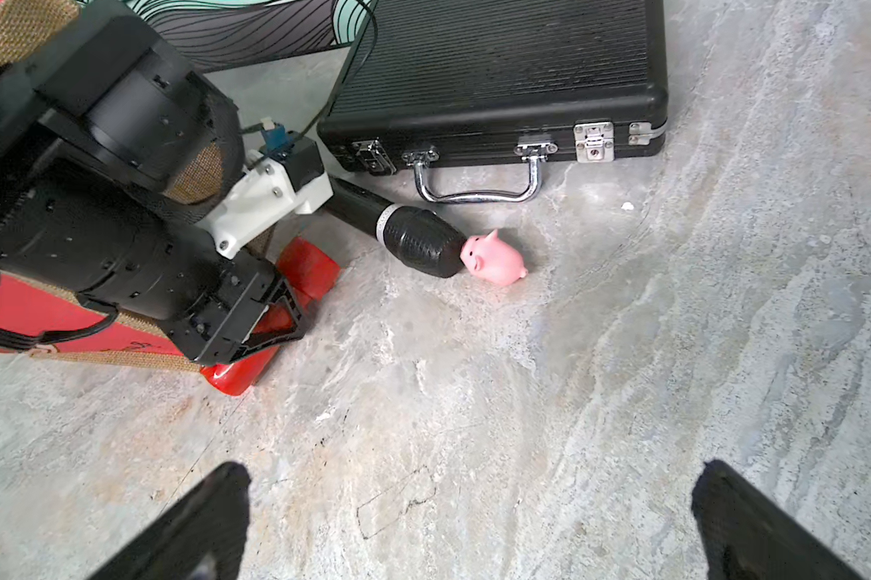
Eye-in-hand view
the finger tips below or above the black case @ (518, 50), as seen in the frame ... Below.
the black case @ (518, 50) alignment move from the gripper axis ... Right: 0.05 metres and up: 0.05 metres.
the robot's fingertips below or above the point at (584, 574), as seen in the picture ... Above.
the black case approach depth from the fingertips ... 0.34 metres.
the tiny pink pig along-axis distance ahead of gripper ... 0.22 metres.
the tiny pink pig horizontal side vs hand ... Right.
